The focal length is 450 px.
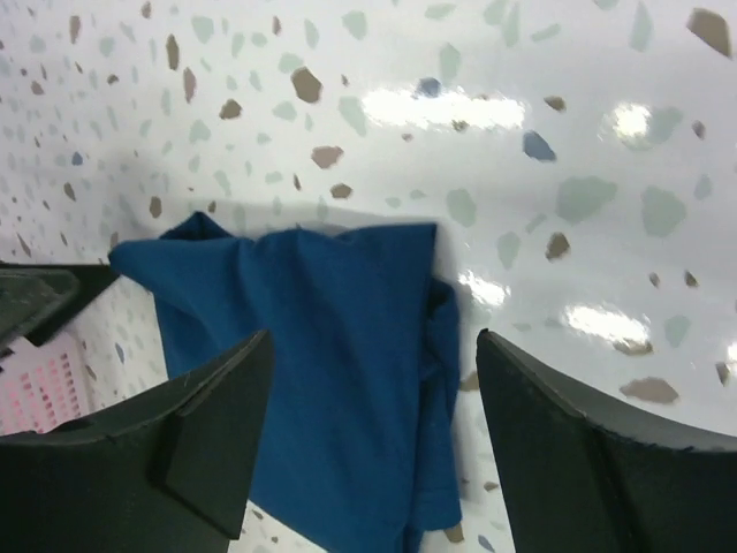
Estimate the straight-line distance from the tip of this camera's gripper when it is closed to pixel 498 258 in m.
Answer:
0.089

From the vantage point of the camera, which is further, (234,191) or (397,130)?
(234,191)

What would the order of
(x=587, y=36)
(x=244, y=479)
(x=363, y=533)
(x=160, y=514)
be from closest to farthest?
1. (x=160, y=514)
2. (x=244, y=479)
3. (x=587, y=36)
4. (x=363, y=533)

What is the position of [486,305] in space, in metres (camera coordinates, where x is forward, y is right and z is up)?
(0.221, 0.053, -0.011)

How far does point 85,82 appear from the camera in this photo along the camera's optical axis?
345mm

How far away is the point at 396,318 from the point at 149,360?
295 millimetres

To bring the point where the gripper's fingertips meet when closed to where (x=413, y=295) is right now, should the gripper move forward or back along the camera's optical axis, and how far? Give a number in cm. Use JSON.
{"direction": "forward", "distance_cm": 7.1}

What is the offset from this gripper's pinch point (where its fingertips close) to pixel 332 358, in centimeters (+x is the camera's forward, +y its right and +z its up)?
(9.1, -2.3, -2.2)

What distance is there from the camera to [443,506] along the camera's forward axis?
24.6cm

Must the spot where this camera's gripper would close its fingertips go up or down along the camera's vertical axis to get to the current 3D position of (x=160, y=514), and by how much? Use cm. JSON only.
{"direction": "down", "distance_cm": 1.9}

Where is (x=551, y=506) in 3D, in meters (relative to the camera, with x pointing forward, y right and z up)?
(0.085, 0.033, -0.042)

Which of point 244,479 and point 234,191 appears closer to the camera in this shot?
point 244,479

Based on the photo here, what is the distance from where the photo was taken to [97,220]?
1.294 feet

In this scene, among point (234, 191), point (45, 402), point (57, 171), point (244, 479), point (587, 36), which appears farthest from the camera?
point (45, 402)

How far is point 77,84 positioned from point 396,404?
35.0 centimetres

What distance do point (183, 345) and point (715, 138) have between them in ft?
1.001

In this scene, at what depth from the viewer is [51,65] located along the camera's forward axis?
1.194ft

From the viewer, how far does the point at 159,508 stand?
0.071m

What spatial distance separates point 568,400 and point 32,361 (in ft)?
1.712

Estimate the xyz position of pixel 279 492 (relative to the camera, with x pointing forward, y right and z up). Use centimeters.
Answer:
(28.7, -6.3, -13.3)

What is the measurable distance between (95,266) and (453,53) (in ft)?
0.919

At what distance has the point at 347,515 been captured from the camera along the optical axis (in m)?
0.254

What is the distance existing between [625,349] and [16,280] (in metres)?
0.308

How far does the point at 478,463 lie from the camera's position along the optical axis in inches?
9.85

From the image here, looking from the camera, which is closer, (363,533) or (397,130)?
(397,130)

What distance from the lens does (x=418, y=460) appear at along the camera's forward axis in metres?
0.241

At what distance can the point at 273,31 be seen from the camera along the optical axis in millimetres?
240
